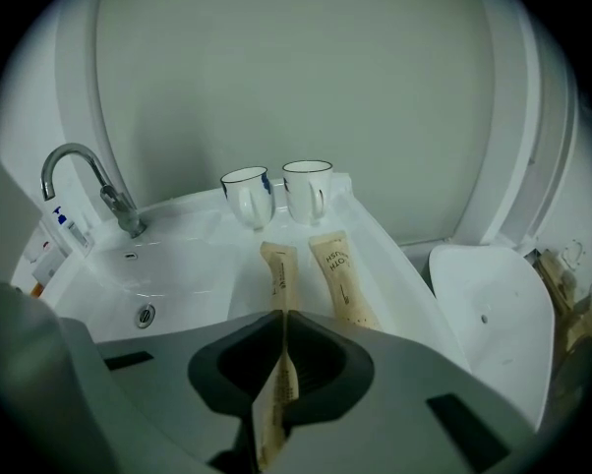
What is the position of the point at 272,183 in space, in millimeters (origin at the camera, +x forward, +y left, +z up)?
(290, 47, 109)

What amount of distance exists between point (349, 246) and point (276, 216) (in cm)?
14.7

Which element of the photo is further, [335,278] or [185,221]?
[185,221]

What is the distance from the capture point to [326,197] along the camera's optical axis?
0.687ft

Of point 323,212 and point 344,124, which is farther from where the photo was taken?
point 344,124

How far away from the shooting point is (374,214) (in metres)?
0.526

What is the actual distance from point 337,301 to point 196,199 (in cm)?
33.3

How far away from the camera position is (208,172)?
1.246ft

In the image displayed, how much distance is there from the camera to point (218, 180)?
0.398m

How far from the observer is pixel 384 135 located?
0.350 meters

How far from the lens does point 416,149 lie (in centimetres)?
37.2

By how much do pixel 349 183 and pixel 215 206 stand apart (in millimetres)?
290

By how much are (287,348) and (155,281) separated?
9.59 inches

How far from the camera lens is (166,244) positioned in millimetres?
238

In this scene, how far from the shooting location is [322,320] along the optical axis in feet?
0.312

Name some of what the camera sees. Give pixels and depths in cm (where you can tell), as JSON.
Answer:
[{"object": "toothbrush packet", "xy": [279, 270]}, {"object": "cups", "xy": [309, 189], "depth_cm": 20.3}]

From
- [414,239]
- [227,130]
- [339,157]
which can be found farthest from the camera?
[414,239]

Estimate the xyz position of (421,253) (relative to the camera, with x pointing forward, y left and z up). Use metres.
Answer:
(0.624, -0.631, -0.081)
